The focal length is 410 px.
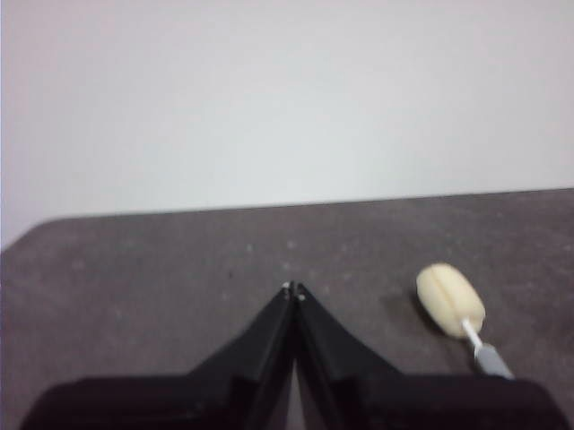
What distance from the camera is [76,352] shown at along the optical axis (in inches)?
15.56

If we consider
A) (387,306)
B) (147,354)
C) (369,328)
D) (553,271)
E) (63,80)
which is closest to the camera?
(147,354)

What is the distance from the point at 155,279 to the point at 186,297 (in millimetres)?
66

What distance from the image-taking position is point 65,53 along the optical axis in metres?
0.645

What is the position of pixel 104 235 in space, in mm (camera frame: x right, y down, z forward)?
(-306, 32, 662)

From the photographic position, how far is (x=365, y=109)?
2.432 ft

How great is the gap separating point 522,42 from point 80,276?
2.688ft

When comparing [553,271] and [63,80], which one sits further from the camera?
[63,80]

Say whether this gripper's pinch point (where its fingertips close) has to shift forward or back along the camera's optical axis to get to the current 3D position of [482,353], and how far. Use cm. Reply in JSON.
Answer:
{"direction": "forward", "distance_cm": 23.5}

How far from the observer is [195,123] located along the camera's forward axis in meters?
0.709

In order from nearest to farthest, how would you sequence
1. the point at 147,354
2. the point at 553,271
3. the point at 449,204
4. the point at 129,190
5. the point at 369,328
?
the point at 147,354, the point at 369,328, the point at 553,271, the point at 129,190, the point at 449,204

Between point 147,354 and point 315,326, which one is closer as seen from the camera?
point 315,326

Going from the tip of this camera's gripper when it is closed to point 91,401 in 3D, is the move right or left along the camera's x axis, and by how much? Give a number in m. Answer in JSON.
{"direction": "left", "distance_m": 0.027}

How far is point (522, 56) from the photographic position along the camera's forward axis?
746mm

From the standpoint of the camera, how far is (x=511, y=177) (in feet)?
2.747

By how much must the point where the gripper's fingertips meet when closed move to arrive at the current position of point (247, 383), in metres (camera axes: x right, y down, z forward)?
(-0.009, -0.002, -0.056)

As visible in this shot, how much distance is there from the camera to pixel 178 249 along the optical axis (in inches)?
23.97

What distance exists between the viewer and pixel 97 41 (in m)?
0.646

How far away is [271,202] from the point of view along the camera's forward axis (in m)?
0.780

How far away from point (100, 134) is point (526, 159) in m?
0.806

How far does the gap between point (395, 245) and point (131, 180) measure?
0.470 meters

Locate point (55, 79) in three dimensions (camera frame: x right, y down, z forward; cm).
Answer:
(-38.3, -21.9, 65.7)

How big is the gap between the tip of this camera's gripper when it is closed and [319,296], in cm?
36.8

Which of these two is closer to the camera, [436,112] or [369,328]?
[369,328]

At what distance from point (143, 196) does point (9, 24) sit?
1.078 ft

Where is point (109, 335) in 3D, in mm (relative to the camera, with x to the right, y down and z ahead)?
(-188, 123, 419)

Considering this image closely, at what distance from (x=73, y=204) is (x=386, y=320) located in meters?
0.586
